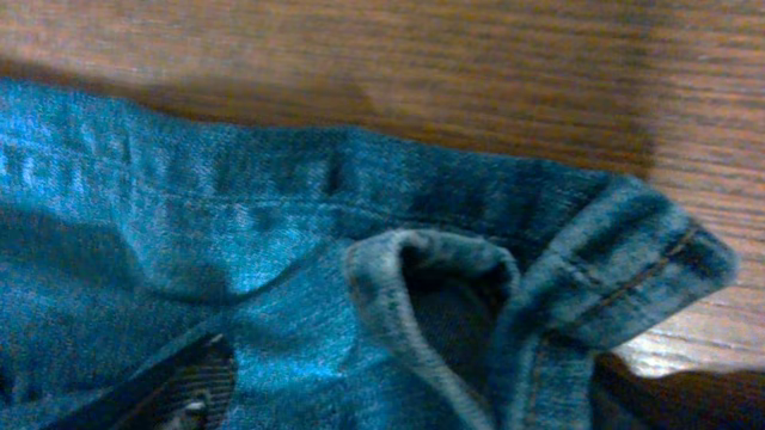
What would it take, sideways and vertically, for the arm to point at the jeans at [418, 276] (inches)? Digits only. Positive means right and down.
+0.4, -0.8
